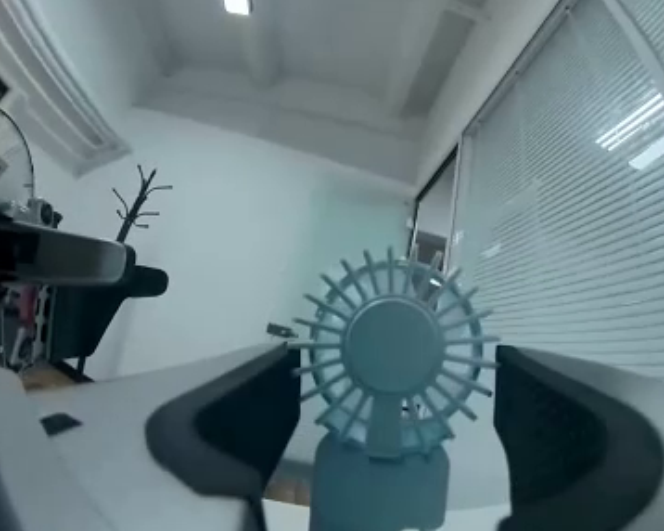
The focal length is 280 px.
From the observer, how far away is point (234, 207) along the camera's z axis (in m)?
2.163

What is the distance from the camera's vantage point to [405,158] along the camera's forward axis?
2427 millimetres

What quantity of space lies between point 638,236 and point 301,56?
9.596 feet

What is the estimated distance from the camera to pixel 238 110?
8.030ft

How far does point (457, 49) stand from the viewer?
1.710m

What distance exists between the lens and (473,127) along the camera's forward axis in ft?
4.175

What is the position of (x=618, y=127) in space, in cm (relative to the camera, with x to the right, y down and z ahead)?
(63.4, -29.1, 36.6)

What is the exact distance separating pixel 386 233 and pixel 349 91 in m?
1.615

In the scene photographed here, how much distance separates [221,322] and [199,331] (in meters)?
0.176

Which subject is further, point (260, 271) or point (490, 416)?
point (260, 271)

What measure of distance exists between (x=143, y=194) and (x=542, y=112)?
223.0 centimetres

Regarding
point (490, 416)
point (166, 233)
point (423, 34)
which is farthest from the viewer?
point (166, 233)

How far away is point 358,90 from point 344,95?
169 millimetres

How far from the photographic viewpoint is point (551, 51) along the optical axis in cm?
62.1

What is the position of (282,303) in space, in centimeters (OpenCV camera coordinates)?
(-34.4, 26.6, 201.9)

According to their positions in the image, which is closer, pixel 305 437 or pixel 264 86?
pixel 305 437

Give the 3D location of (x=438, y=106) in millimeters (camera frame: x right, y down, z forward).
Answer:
(901, -1395, 2075)

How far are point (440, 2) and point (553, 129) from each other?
5.071 feet

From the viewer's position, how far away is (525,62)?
79.1 centimetres

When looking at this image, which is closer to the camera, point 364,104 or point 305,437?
point 305,437

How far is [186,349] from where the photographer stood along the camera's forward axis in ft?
6.433

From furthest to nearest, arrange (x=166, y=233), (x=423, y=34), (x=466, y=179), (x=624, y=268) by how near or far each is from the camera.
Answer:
1. (x=166, y=233)
2. (x=423, y=34)
3. (x=466, y=179)
4. (x=624, y=268)

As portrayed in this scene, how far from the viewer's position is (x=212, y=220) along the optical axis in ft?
7.023
